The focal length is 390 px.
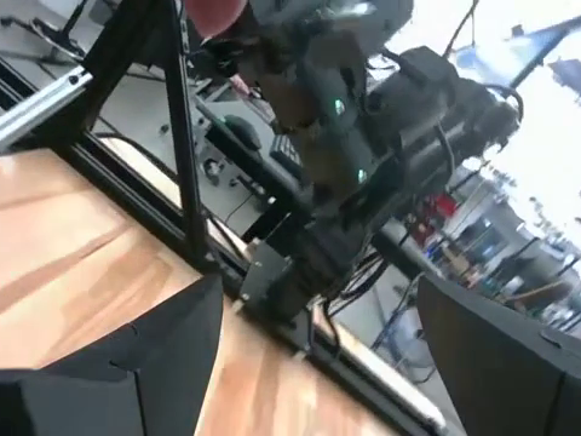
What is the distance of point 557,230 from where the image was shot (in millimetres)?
4084

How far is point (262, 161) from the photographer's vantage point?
38.96 inches

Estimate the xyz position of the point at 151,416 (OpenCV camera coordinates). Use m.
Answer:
(-0.023, 0.032, 0.063)

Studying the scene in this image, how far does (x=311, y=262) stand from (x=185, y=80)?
262 mm

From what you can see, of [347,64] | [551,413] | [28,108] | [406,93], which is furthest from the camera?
[28,108]

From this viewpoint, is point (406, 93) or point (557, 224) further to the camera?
point (557, 224)

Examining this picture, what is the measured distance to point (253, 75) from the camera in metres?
0.274

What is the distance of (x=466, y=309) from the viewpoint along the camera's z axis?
3.27 inches

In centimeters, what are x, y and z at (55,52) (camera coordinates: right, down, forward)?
(-180.5, -126.6, 296.0)

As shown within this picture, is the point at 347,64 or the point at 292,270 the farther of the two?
the point at 292,270

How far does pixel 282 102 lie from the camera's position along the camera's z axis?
0.283 meters

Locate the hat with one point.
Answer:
(217, 12)

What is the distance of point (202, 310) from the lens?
0.086 meters

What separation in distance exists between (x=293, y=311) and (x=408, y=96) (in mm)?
313

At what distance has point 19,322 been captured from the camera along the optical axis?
281mm

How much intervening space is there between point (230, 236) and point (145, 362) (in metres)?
0.578

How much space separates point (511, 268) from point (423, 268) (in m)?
3.770

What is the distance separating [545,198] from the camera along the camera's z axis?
160.59 inches
